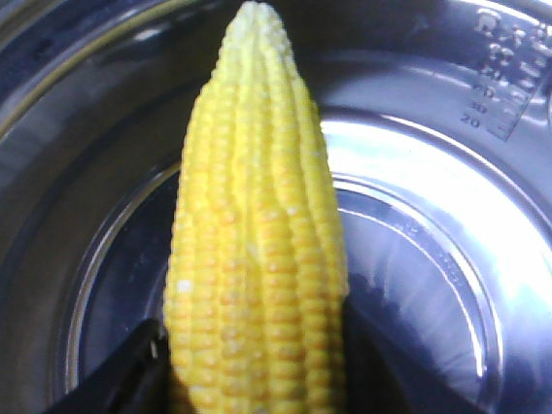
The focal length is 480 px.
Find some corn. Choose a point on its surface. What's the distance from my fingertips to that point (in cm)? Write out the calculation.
Where the fingertips would meet: pixel (257, 353), depth ≈ 11.7 cm
Corn: pixel (255, 293), depth ≈ 9.3 cm
Ahead = object depth − fingertip depth = 9.3 − 11.7 = -2.4 cm
Right of the fingertips ≈ -0.1 cm
Down from the fingertips ≈ -1.8 cm
Distance = √(ahead² + right² + down²) = √((-2.4)² + (-0.1)² + (-1.8)²) = 3.0 cm
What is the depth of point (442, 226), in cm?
18.7
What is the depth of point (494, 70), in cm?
15.4
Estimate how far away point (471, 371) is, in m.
0.172
